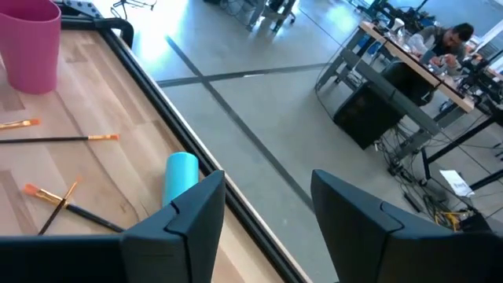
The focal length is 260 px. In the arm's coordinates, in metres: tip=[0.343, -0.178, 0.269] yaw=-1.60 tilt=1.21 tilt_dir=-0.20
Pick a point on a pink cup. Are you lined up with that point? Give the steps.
Pink cup: at (25, 58)
Going straight down, the gripper lands: below the picture
Gap right in the picture ≈ -0.269 m
Gap up in the picture ≈ 0.268 m
Picture right, in the arm's axes = (cos(yaw), sin(yaw)) = (cos(-1.60), sin(-1.60)) = (-0.029, -1.000)
Picture up, in the arm's axes = (-sin(yaw), cos(yaw)) = (1.000, -0.029)
Move = gap right × picture right + gap up × picture up = -0.269 × (-0.029, -1.000) + 0.268 × (1.000, -0.029) = (0.276, 0.261) m
Goal = tip + move = (0.343, -0.178) + (0.276, 0.261) = (0.619, 0.083) m
Length of the move = √(0.276² + 0.261²) = 0.380 m
Lined up (within 0.02 m)? 0.380 ≥ 0.02, so no
